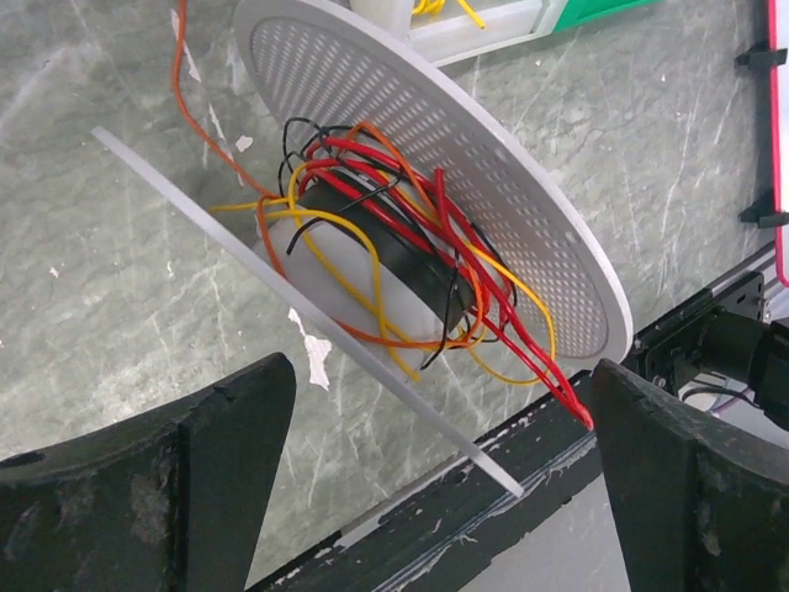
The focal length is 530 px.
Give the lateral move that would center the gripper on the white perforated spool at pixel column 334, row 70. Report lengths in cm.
Left by 3 centimeters

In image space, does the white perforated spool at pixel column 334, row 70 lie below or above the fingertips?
Above

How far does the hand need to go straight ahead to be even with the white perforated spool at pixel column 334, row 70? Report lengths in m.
Approx. 0.08 meters

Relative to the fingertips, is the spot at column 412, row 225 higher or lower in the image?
Higher

